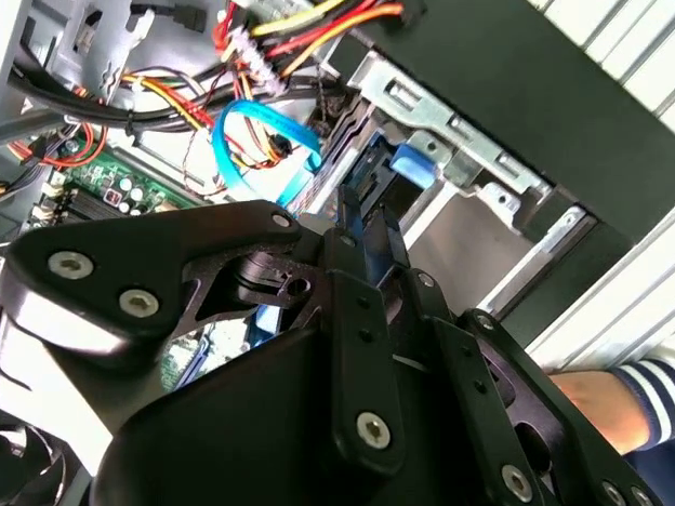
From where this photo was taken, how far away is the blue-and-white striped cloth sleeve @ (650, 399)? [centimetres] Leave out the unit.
38.4

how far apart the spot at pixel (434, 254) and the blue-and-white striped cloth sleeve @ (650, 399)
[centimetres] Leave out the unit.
27.1

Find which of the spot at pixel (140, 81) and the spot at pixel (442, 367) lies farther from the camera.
spot at pixel (140, 81)

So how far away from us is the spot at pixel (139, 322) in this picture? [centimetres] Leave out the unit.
6.5

